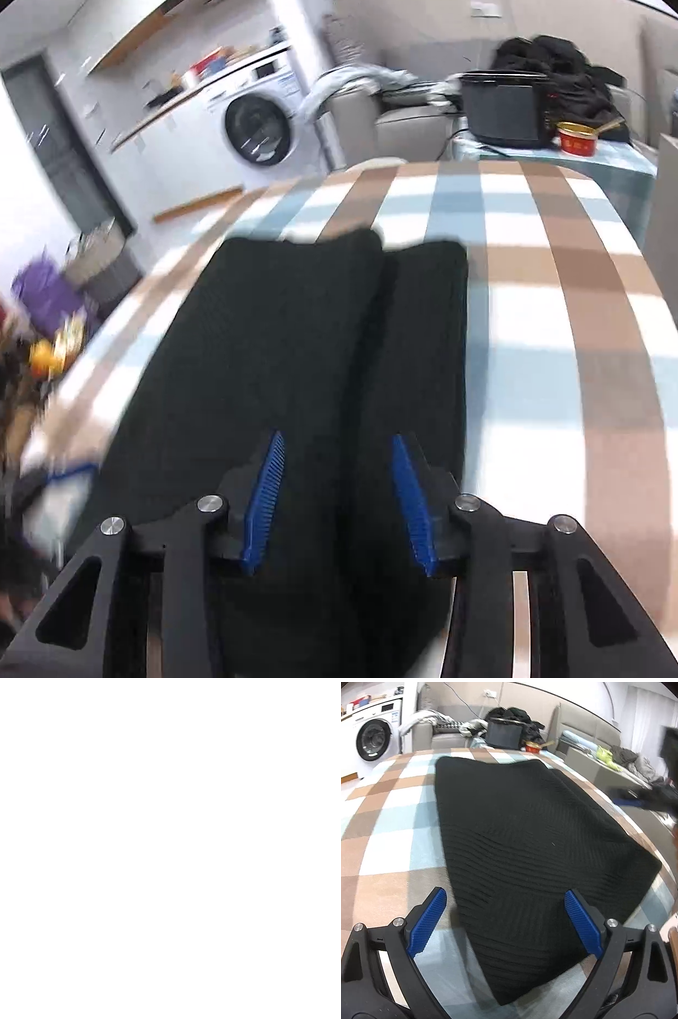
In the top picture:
(1) which is deeper the garment near (322, 352) or the black box near (503, 109)
Solution: The black box.
(2) How much deeper does pixel (113, 194) sit in the image than the small red bowl near (577, 138)?
Solution: 173.9 centimetres.
(3) Is pixel (595, 196) less than 70 centimetres out from the lens?
Solution: Yes.
(4) Which is closer to where the photo was taken from, pixel (80, 459) or pixel (361, 608)?
Solution: Pixel (361, 608).
(5) Can you tell me which is farther away, pixel (257, 170) or pixel (129, 215)?
Solution: Pixel (129, 215).
